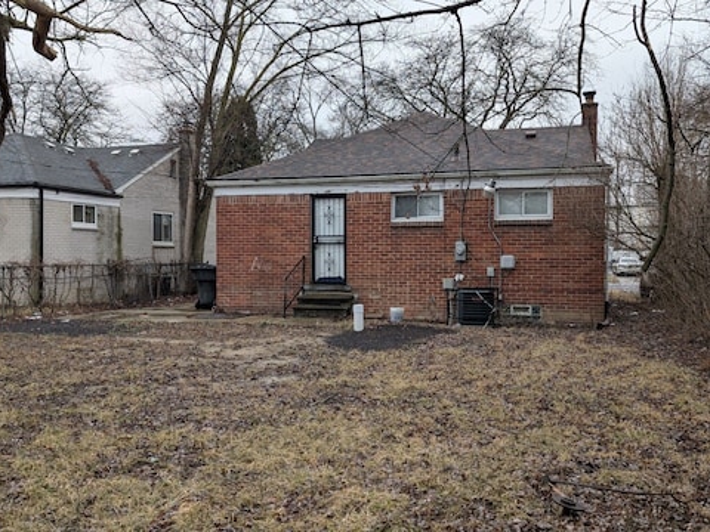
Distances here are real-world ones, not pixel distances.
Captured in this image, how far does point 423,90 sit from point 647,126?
10.6m

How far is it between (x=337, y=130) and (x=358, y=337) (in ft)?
78.9

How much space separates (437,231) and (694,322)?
503 cm

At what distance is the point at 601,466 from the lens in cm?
469

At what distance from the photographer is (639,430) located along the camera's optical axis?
5.54 m

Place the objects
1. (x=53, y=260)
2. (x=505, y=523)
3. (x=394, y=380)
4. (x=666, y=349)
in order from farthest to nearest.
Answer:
(x=53, y=260)
(x=666, y=349)
(x=394, y=380)
(x=505, y=523)

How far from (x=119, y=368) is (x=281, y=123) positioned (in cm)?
2008

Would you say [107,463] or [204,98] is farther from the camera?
[204,98]

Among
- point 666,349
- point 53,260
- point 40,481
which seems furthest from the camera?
point 53,260

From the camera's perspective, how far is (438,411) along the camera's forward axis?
6113 millimetres

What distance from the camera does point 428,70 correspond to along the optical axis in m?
4.96

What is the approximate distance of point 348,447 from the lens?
5074 mm

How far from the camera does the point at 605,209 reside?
12.8 metres

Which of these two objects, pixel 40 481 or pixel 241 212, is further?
pixel 241 212

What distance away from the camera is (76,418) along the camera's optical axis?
19.4ft

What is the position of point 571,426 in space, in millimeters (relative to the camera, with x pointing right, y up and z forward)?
(1873, -1388, 5670)

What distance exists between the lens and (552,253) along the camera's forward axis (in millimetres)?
12826

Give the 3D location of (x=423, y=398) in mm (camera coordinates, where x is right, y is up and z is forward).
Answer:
(697, -1343, 6615)

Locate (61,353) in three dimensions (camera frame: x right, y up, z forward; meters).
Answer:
(-4.28, -1.28, 9.37)

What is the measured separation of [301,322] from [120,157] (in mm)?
13412

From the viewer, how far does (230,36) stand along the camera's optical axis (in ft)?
14.6

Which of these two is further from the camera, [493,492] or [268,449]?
[268,449]

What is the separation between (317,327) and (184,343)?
2856 millimetres
